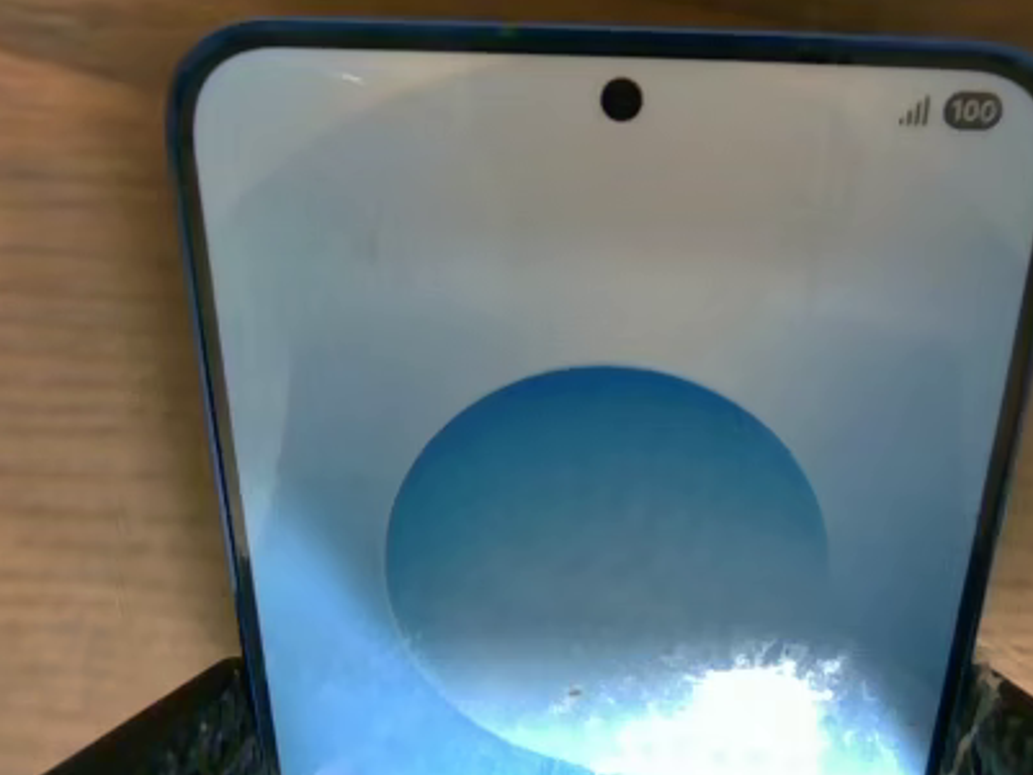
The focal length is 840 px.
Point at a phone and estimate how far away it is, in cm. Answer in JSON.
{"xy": [619, 269], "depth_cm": 8.0}
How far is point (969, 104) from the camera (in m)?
0.077
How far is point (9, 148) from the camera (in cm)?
8.3
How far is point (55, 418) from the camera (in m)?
0.092
